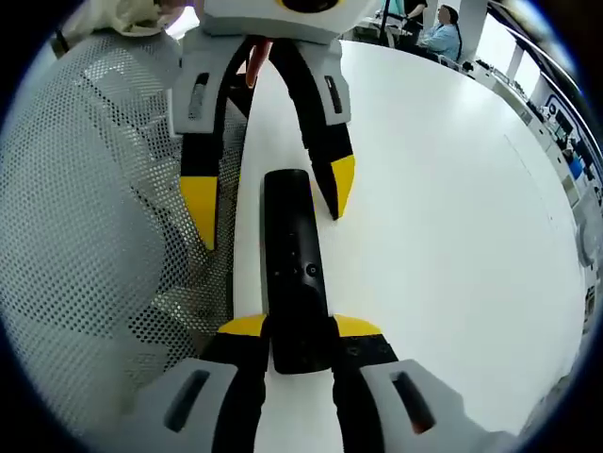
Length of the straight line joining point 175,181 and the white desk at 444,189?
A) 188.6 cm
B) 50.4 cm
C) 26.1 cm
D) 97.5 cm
C
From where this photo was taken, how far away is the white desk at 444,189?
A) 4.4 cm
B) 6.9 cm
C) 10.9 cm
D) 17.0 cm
D
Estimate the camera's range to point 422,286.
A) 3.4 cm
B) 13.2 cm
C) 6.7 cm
B
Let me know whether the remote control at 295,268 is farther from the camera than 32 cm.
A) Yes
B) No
B
